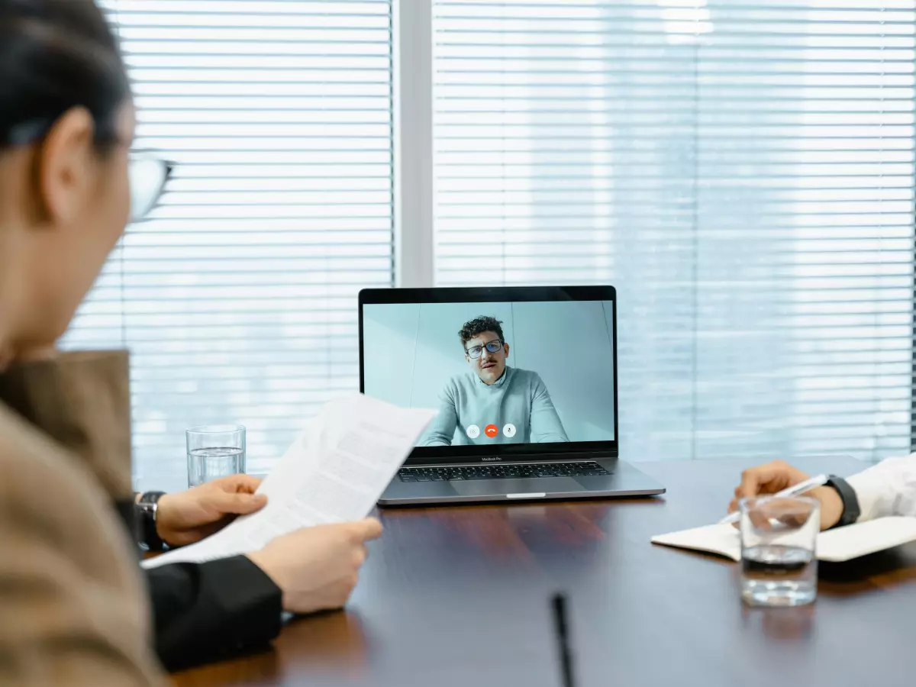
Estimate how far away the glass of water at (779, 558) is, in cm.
97.0
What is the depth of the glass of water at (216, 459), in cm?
141.7
